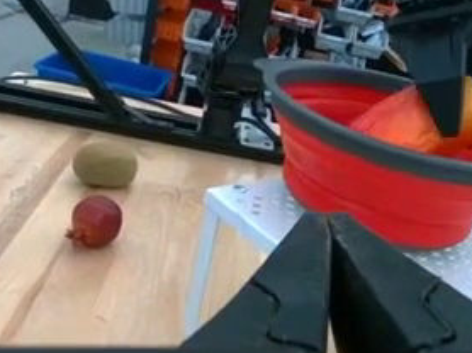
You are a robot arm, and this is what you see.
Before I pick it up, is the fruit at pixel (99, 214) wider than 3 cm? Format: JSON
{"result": true}
